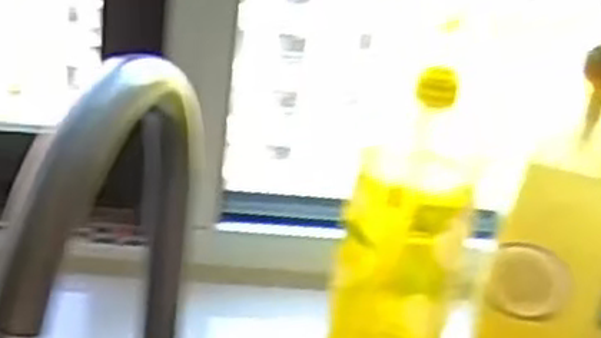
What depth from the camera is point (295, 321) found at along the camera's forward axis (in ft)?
3.010

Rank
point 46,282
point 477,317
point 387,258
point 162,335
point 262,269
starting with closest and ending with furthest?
point 46,282 < point 162,335 < point 387,258 < point 477,317 < point 262,269

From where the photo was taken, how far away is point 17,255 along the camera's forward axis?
12.85 inches

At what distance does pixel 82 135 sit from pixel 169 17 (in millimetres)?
370

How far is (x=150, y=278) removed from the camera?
521mm

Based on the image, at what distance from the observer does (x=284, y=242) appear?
2.725 feet

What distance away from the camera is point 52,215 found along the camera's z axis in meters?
0.335

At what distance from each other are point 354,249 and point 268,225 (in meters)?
0.153

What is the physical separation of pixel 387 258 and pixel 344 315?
0.205 feet

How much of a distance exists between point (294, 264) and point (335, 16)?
0.239m

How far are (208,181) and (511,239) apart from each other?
24.5 centimetres

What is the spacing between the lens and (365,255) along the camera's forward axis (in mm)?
675

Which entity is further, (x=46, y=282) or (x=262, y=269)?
(x=262, y=269)

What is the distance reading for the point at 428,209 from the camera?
64.6 cm

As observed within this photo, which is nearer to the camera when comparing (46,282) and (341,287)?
(46,282)

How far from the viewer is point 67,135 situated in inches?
13.55

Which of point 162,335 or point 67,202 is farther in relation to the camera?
point 162,335

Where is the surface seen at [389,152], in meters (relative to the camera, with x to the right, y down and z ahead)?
(0.081, -0.015, 0.906)

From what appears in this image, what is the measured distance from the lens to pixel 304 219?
82.5 cm

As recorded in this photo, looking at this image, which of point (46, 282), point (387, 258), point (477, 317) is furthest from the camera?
point (477, 317)

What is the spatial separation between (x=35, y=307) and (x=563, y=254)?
447 mm

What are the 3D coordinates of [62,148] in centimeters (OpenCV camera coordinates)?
(-8.3, -0.7, 34.3)

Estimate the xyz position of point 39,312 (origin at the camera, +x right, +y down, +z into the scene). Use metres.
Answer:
(-0.087, 0.048, 0.328)
